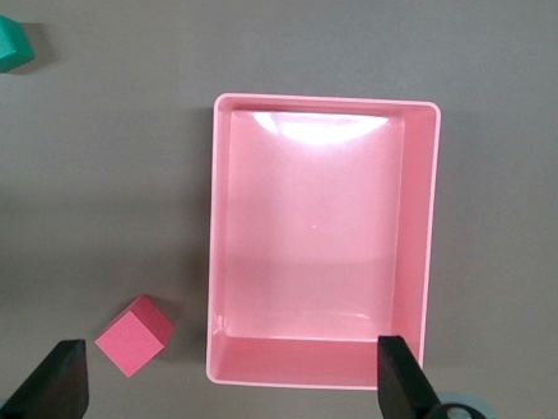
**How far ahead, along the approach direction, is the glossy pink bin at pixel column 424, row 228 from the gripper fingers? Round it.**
Close to 38 cm.

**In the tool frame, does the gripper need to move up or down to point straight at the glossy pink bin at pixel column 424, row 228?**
Move the gripper down.

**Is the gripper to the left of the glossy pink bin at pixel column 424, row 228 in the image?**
Yes.

